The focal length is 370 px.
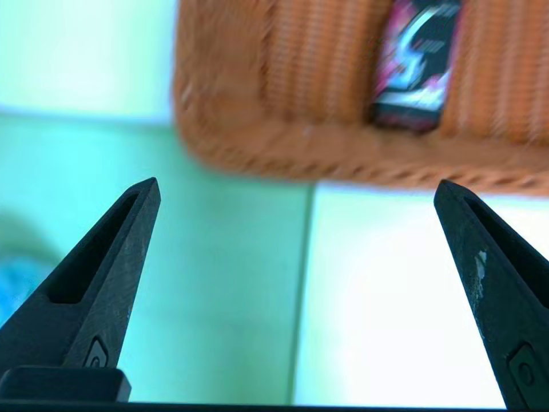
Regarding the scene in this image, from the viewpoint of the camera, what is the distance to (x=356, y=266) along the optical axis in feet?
0.96

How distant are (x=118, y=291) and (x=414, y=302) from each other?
254 mm

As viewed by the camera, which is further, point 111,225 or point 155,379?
point 155,379

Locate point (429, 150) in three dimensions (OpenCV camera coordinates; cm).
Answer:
(9.6, -3.4, 23.1)

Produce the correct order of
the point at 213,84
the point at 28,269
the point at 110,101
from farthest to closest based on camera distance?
1. the point at 110,101
2. the point at 28,269
3. the point at 213,84

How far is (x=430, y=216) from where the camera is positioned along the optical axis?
0.28 m

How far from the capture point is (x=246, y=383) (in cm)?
30.3

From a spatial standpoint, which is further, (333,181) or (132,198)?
(333,181)

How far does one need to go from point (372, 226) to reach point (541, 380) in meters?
0.22

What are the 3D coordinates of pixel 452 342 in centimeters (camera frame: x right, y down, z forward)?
(13.6, 10.5, 28.6)

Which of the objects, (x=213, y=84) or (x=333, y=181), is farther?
(x=213, y=84)

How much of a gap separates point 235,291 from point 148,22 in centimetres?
23.4

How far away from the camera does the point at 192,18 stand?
0.697ft

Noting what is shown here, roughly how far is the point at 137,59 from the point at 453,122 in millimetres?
254

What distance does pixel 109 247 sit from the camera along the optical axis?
89mm

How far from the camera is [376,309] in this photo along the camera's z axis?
0.956 ft

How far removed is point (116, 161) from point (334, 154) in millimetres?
192

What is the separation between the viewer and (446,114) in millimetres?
265

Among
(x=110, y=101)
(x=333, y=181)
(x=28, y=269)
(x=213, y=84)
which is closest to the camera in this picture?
(x=333, y=181)

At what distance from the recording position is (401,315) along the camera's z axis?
0.29 meters

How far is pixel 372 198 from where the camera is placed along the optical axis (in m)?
0.29

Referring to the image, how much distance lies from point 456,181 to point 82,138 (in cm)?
28.7

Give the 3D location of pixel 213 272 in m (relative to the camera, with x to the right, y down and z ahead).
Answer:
(-0.051, 0.054, 0.303)
